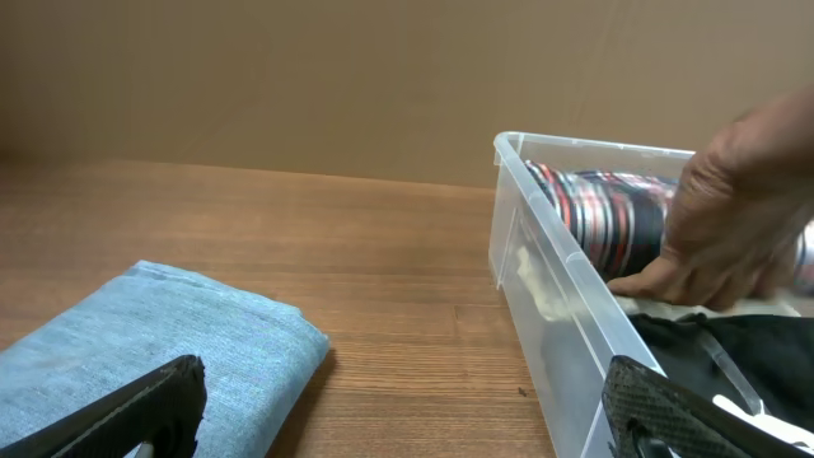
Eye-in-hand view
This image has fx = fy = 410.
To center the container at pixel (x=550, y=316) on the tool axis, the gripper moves 9.5 centimetres right and 10.0 centimetres down.
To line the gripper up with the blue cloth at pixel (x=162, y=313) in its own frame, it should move 16.9 centimetres left and 10.4 centimetres down.
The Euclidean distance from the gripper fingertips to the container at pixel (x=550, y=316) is 20.4 centimetres.
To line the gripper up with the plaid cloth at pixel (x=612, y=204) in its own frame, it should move 15.8 centimetres right and 5.0 centimetres down.
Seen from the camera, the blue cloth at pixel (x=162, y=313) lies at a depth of 28.3 centimetres.
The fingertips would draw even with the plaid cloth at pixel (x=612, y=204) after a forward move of 22.4 centimetres.
